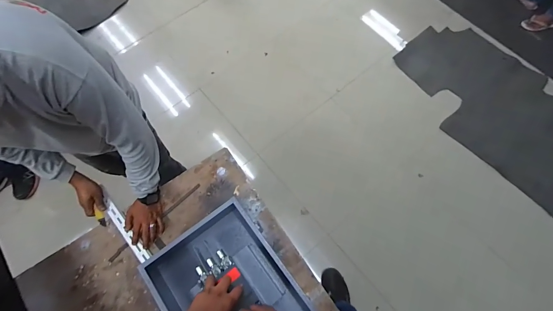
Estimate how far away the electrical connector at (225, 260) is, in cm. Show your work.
Edge pixels: (221, 249), (227, 268)
Real size ≈ 5.5 cm
Apparent size = sqrt((227 - 221)^2 + (268 - 249)^2) = 20 px
Focal length ≈ 280 px
Distance = focal length * real size / apparent size = 280 * 5.5 / 20 = 77.0 cm
